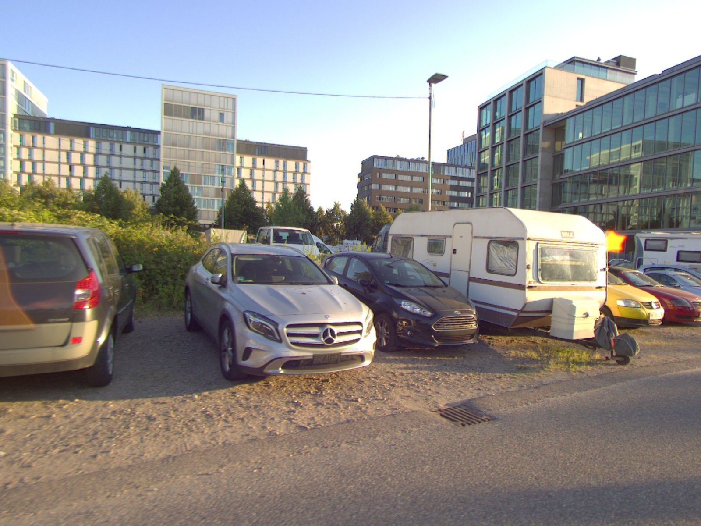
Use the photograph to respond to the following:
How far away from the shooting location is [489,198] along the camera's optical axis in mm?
67939

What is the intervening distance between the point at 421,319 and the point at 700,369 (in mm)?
4341

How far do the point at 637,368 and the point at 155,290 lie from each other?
29.3 ft

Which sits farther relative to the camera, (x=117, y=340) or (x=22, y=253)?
(x=117, y=340)

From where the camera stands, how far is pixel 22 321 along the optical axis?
12.2ft

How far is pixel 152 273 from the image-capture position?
9.38 meters

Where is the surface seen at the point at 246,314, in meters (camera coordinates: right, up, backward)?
(-1.13, -0.54, -4.67)

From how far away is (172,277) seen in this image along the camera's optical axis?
31.7 feet

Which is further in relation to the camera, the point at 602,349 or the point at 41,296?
the point at 602,349

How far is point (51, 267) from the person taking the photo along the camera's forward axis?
4053 mm

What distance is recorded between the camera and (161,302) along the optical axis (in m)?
9.01

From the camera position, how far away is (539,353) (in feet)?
23.1

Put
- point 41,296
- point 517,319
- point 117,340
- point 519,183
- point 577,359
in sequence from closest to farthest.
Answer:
point 41,296 < point 117,340 < point 577,359 < point 517,319 < point 519,183

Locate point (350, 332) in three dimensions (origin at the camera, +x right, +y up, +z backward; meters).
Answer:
(0.00, -0.76, -4.91)

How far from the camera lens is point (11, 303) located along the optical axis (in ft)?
12.2

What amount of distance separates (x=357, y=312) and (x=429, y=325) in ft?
5.18

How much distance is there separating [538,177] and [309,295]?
5824 cm

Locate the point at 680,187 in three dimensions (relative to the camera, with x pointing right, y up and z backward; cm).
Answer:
(2914, 639, -3843)

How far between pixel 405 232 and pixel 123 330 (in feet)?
20.4

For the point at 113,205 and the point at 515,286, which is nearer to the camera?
the point at 515,286

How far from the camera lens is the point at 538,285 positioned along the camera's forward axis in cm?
721

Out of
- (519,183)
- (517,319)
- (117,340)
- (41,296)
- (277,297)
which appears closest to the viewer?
(41,296)

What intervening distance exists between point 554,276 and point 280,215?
1481 inches
